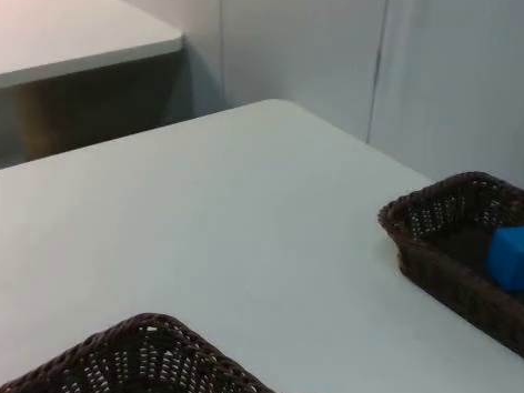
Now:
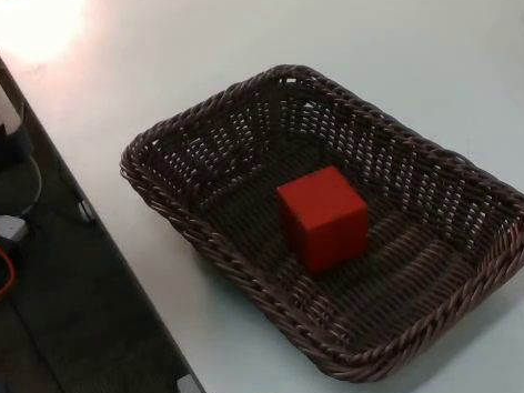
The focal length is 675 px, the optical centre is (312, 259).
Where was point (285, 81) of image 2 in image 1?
[146, 329]
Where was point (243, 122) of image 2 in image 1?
[99, 374]
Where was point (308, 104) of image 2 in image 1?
[168, 353]
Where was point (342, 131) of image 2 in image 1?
[202, 383]
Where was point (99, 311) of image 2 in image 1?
out of view
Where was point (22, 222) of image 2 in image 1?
out of view
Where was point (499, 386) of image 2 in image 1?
out of view
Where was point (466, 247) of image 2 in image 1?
out of view
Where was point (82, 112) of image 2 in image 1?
out of view
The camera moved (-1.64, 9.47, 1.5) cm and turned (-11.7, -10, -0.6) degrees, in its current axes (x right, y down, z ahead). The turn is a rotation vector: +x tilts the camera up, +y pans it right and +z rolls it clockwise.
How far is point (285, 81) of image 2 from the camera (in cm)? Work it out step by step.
Same point in image 1: (146, 329)
Lens distortion: small
With the camera's turn undone = (146, 329) rotated by (11.7, 10, 0.6) degrees = (267, 189)
Shift in y = 189 − 81 = 108 px
Pixels from centre = 189 − 259 = -70 px
Depth = (focal length × move down − pixels from centre × move ahead) ÷ shift = (675 × 9.47 − (-70) × 1.5) ÷ 108 = (6392.25 − (-105)) ÷ 108 = 6497.25 ÷ 108 = 60.2 cm
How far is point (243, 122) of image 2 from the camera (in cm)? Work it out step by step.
Same point in image 1: (99, 374)
Lens distortion: small
With the camera's turn undone = (99, 374) rotated by (11.7, 10, 0.6) degrees = (225, 232)
Shift in y = 232 − 122 = 110 px
Pixels from centre = 232 − 259 = -27 px
Depth = (focal length × move down − pixels from centre × move ahead) ÷ shift = (675 × 9.47 − (-27) × 1.5) ÷ 110 = (6392.25 − (-40.5)) ÷ 110 = 6432.75 ÷ 110 = 58.5 cm
